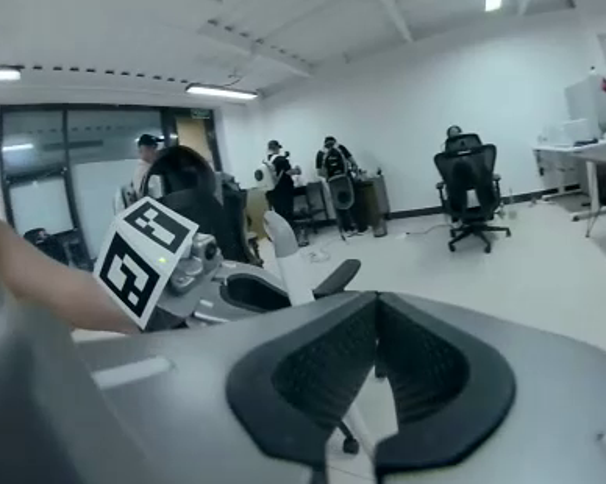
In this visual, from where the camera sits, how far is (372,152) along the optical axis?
3.331 meters

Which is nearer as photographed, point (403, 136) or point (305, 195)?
point (403, 136)

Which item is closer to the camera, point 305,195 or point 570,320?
point 570,320

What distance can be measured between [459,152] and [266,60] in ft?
9.314

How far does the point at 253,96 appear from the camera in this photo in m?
3.420

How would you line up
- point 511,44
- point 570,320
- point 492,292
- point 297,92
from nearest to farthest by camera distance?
point 570,320
point 492,292
point 511,44
point 297,92

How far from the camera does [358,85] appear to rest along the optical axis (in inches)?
120.30

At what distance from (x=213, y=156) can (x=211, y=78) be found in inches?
53.70

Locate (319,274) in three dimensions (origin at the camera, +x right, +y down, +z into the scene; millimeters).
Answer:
(158, 325, 2475)

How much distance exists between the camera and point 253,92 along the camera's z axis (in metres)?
3.440

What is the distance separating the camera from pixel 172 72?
2887 mm

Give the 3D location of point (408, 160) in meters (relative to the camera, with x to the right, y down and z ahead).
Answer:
(1.509, -1.169, 3.050)

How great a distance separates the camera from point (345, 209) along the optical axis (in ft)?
10.835

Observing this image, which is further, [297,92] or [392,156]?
[297,92]

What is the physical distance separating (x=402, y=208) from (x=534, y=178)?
2.026m

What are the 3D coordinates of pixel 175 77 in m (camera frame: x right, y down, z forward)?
(-2.122, -2.287, 3.049)

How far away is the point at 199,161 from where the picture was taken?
0.611 meters

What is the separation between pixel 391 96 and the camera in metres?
2.825

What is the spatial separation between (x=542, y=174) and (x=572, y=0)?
8.768 ft

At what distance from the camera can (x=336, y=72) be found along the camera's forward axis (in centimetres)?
318.5

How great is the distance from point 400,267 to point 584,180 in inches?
105.37

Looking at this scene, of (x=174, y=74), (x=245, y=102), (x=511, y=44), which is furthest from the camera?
(x=245, y=102)

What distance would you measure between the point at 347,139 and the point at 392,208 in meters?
1.343
